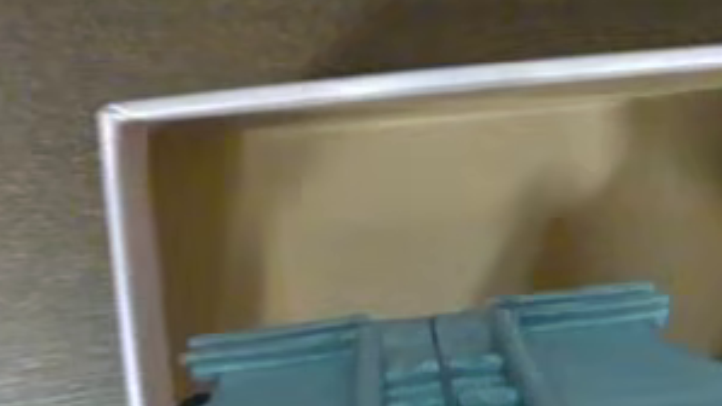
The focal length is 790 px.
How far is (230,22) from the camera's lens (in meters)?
0.218

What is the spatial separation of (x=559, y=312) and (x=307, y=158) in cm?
13.1

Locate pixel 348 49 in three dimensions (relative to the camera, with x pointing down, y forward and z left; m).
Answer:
(-0.042, 0.214, 0.003)

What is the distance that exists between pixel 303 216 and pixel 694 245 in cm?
10.8

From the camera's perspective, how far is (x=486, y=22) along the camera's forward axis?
0.688 feet

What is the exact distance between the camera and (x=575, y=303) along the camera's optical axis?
3.71 inches

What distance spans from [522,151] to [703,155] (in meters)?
0.050

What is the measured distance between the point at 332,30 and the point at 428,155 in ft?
0.141

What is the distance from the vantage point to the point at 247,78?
218 mm

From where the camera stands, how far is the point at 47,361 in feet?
0.751

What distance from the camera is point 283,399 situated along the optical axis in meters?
0.085

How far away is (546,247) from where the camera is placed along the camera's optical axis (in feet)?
0.692

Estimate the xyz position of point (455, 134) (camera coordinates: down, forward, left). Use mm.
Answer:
(-19, 211, -26)

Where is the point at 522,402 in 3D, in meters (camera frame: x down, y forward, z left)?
(0.020, 0.077, -0.016)

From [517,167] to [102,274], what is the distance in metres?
0.118

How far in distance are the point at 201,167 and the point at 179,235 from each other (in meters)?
0.020

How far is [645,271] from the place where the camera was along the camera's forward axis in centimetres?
20.9

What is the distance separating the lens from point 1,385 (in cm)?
23.1
